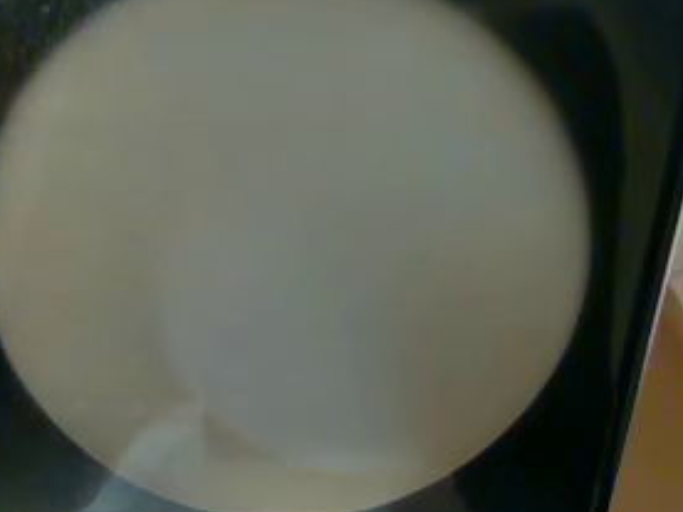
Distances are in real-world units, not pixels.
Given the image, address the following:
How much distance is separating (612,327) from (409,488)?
0.028 m

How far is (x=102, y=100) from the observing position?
7.1 cm

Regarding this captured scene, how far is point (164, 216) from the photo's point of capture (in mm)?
75

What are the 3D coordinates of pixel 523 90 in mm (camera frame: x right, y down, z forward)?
(16, -15, 74)

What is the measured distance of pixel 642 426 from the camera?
93.0 centimetres

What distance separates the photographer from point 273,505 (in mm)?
88

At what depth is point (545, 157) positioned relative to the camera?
7.6 centimetres

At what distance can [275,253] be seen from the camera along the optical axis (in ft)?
0.253

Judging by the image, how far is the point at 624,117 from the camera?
7.5 centimetres

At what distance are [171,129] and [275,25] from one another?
0.043 feet

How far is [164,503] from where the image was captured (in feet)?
0.285

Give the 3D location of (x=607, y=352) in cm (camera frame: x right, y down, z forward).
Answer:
(2.7, 1.0, 8.4)

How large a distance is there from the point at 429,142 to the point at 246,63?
0.018 metres

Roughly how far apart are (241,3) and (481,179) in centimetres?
2.7

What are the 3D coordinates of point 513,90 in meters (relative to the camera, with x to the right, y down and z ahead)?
(0.015, -0.015, 0.074)

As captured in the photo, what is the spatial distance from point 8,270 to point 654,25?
0.063 m

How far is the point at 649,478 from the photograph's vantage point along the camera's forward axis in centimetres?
91.6
